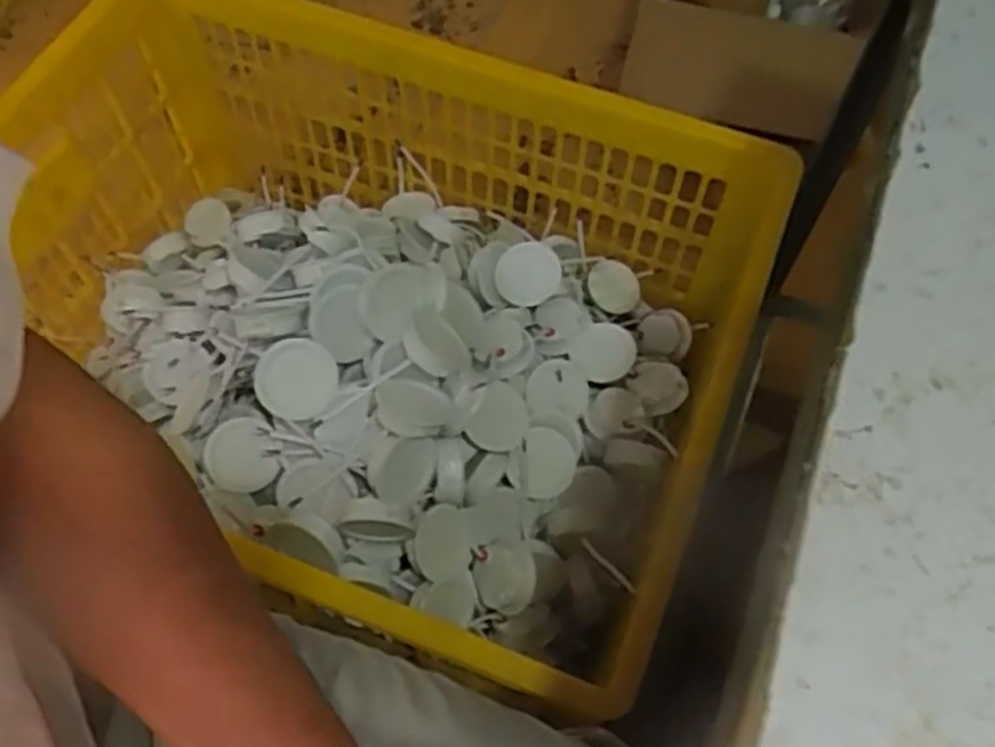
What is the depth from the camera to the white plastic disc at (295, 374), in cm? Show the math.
Edges: (252, 378), (339, 378)
Real size across the line of sight ≈ 7.8 cm
Size in pixels = 339 − 252 = 87 px
Focal length ≈ 900 px
Distance = focal length × real size ÷ size in pixels = 900 × 7.8 ÷ 87 = 80.7 cm
